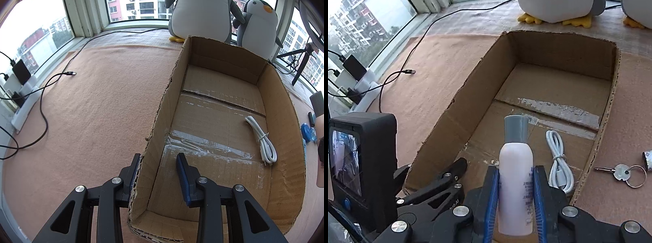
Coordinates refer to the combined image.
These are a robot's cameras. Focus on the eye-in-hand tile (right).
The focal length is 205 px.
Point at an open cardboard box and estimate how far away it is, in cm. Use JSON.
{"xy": [564, 55], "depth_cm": 26.9}
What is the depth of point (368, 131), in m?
0.102
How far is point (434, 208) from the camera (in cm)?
15.8
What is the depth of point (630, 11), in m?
0.288
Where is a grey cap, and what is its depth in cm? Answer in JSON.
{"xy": [516, 129], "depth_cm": 13.1}
